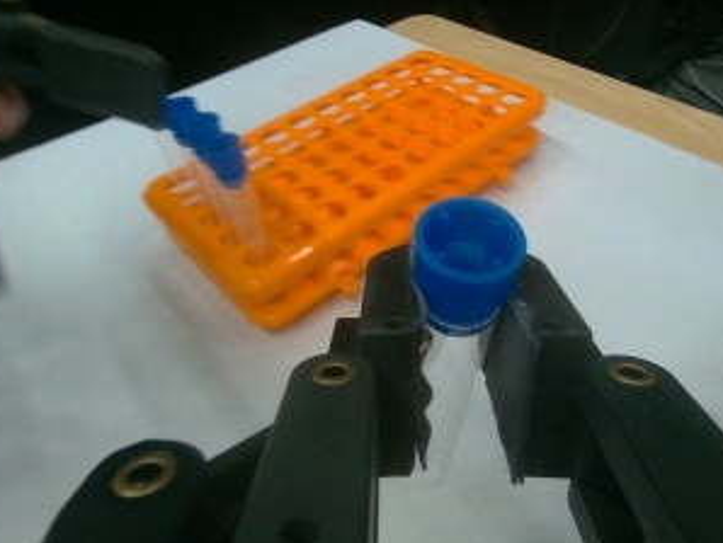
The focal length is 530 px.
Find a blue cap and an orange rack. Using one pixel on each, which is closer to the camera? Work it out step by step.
Blue cap: pixel (469, 236), depth ≈ 8.8 cm
Orange rack: pixel (420, 134), depth ≈ 32.9 cm
Comparison: 8.8 < 32.9
Closer to the camera: blue cap
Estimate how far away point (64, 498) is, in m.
0.234
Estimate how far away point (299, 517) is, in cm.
4.8
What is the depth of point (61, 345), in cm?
29.6
